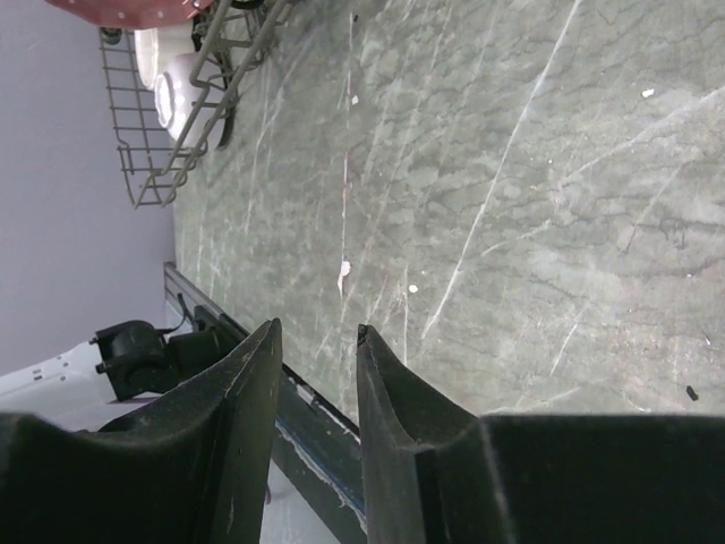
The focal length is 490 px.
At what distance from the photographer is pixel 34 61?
68.4 cm

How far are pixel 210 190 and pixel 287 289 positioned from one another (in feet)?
0.756

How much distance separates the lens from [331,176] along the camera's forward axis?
1.281 feet

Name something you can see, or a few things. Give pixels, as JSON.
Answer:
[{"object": "rack", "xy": [176, 136]}]

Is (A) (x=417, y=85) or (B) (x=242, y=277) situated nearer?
(A) (x=417, y=85)

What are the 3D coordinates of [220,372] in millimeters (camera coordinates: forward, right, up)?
(99, -29, -21)

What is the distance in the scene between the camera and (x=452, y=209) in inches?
11.43

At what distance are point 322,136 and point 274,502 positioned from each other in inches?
16.47

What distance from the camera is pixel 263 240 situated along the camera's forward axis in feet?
1.683

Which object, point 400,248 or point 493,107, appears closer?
point 493,107

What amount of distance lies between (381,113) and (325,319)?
181 millimetres

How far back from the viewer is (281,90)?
442mm

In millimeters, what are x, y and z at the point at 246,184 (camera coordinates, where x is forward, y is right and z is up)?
(529, -127, 96)

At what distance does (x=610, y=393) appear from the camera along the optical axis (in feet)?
0.741

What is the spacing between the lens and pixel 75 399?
0.528 metres

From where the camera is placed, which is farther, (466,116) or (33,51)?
(33,51)

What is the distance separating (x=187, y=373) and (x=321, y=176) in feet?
1.082

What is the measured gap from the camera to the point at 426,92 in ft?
0.968
